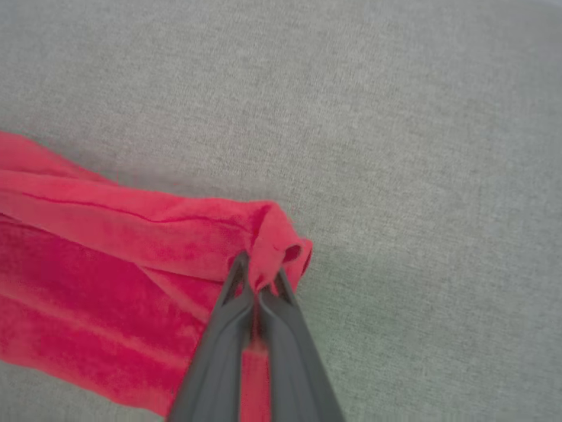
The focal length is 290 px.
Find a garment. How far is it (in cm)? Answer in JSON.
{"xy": [53, 267], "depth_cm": 16.8}
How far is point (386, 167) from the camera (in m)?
0.185
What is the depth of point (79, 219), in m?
0.159
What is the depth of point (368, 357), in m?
0.161
